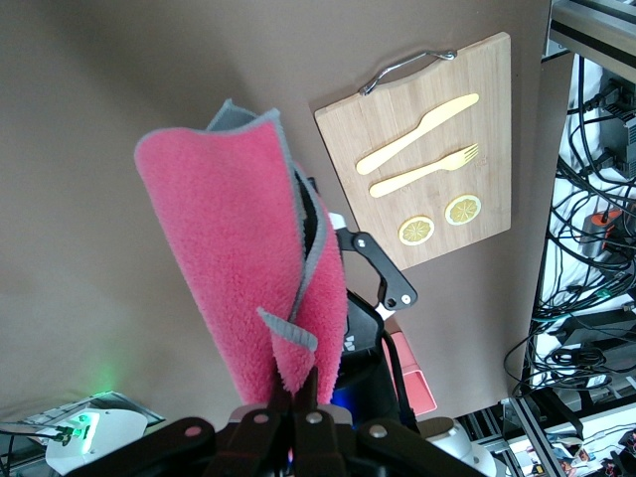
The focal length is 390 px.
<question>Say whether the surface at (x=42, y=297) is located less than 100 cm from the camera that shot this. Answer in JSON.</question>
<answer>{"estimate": true}</answer>
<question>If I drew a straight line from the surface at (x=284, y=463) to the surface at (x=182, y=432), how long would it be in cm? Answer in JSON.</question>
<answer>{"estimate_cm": 3.8}</answer>
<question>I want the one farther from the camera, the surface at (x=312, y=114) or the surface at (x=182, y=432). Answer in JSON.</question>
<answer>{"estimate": "surface at (x=312, y=114)"}</answer>
